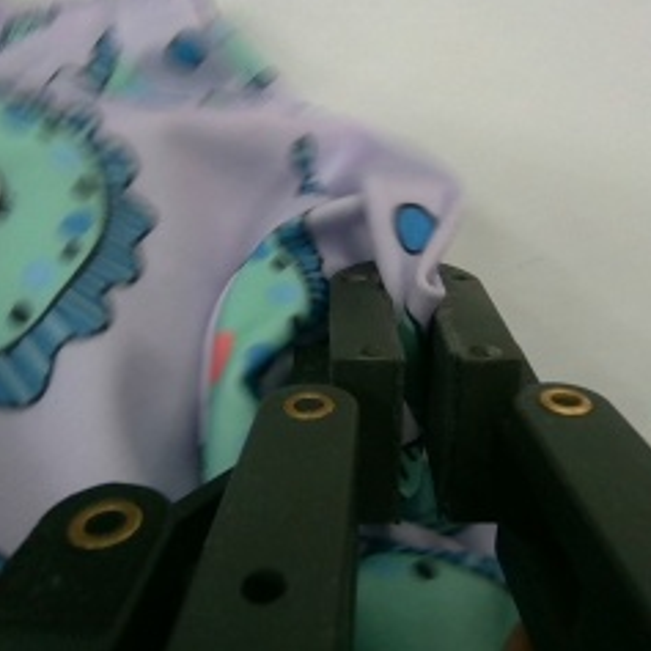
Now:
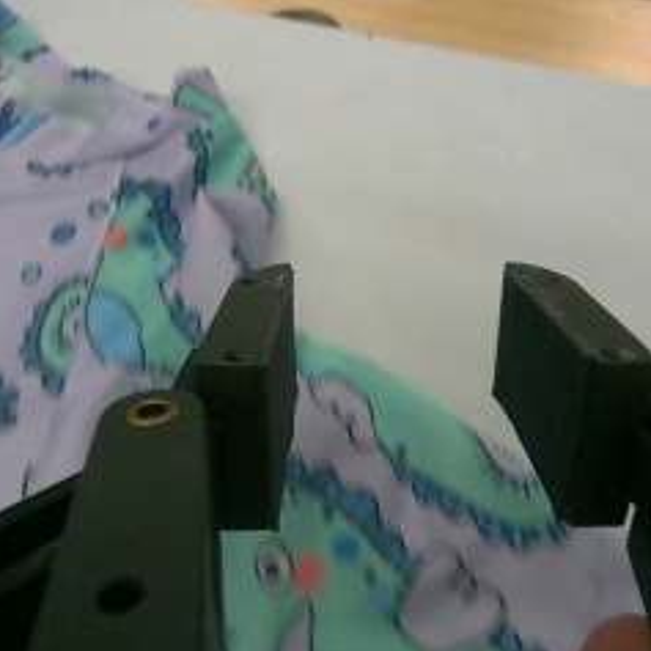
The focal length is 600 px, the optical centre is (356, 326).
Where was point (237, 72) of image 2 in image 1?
out of view
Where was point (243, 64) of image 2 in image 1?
out of view
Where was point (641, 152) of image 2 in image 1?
out of view
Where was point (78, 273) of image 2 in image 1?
out of view
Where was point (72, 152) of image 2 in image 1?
out of view
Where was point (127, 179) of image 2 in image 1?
out of view
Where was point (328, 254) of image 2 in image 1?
out of view
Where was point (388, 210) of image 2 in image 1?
out of view
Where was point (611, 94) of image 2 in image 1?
out of view
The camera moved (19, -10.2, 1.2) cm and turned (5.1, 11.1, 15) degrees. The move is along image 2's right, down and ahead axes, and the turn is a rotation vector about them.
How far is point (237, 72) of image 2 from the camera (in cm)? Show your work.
Same point in image 1: out of view, so can't triangulate
Estimated depth ≈ 24.4 cm
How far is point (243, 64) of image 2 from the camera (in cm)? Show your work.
Same point in image 1: out of view, so can't triangulate
Estimated depth ≈ 24.7 cm
